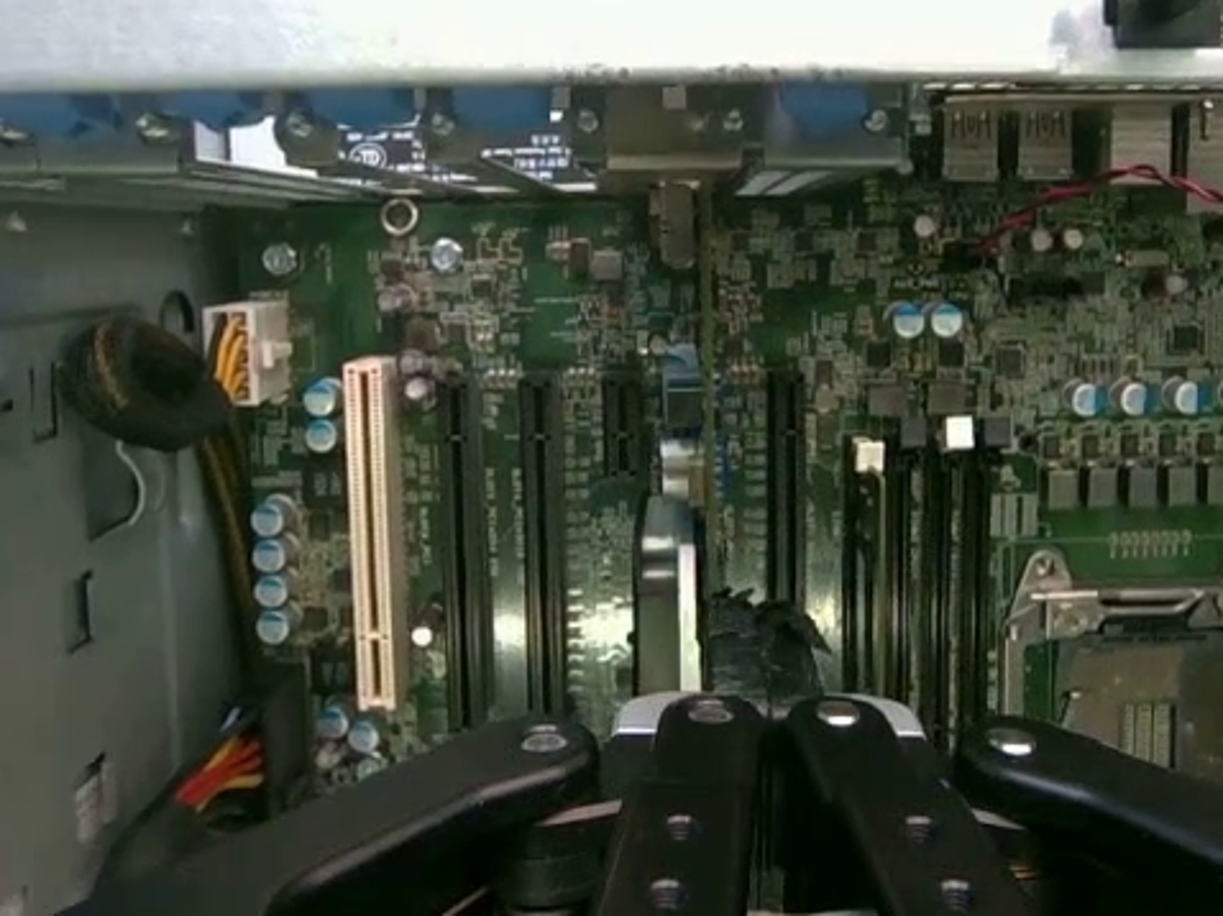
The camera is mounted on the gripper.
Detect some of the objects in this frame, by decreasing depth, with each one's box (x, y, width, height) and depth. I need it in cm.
white power connector: [202, 299, 92, 108]; 23.7 cm
black cable bundle: [61, 315, 172, 138]; 19.2 cm

